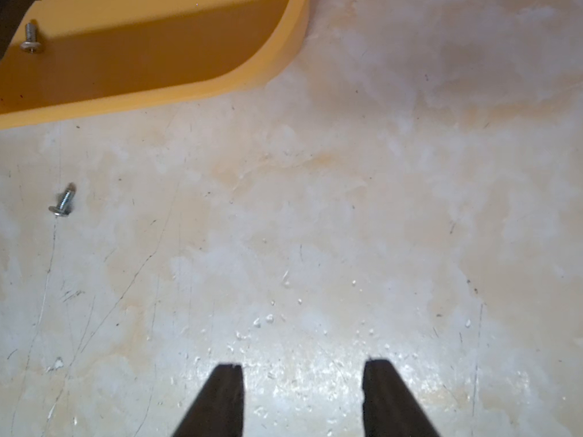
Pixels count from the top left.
viewer distance to the shallow yellow plastic box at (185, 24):
219 millimeters
Hand cam up/down from the tool axis for the shallow yellow plastic box:
up
the small screw at (62, 209) separation from fingertips:
211 millimeters
L/R of the shallow yellow plastic box w.r.t. gripper:
left
